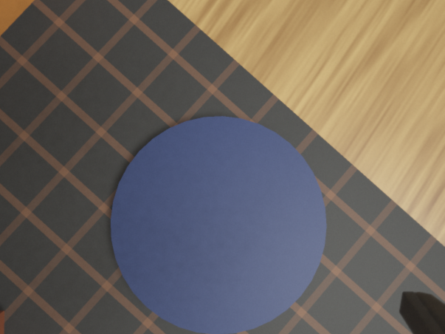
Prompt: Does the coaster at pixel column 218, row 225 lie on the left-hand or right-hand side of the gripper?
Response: My answer: right.

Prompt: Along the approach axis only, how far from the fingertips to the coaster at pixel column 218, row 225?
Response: 87 mm along the approach axis.

